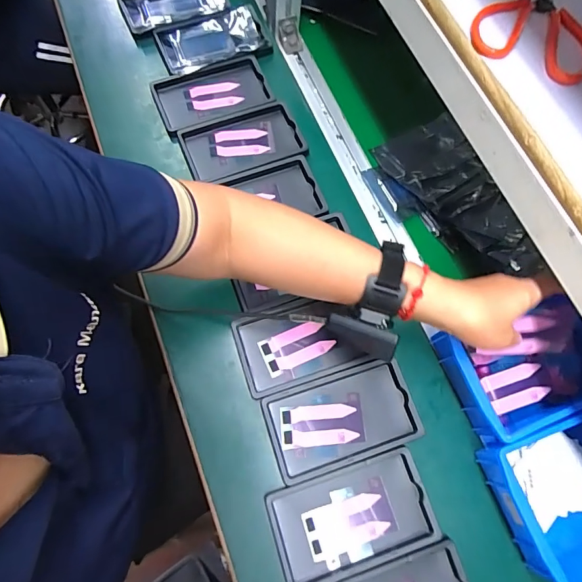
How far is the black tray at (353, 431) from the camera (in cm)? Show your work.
Opposite edges: (273, 446), (409, 395)
Real size ≈ 16.0 cm
Apparent size = √((409 - 273)² + (446 - 395)²) = 145 px
Focal length ≈ 400 px
Distance from the camera = focal length · real size / apparent size = 400 · 16.0 / 145 = 44.1 cm
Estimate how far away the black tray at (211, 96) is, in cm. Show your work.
Opposite edges: (159, 112), (262, 75)
Real size ≈ 15.8 cm
Apparent size = √((262 - 159)² + (112 - 75)²) = 109 px
Distance from the camera = focal length · real size / apparent size = 400 · 15.8 / 109 = 58.0 cm
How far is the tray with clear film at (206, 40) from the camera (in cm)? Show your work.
Opposite edges: (162, 57), (261, 27)
Real size ≈ 15.6 cm
Apparent size = √((261 - 162)² + (57 - 27)²) = 103 px
Distance from the camera = focal length · real size / apparent size = 400 · 15.6 / 103 = 60.6 cm
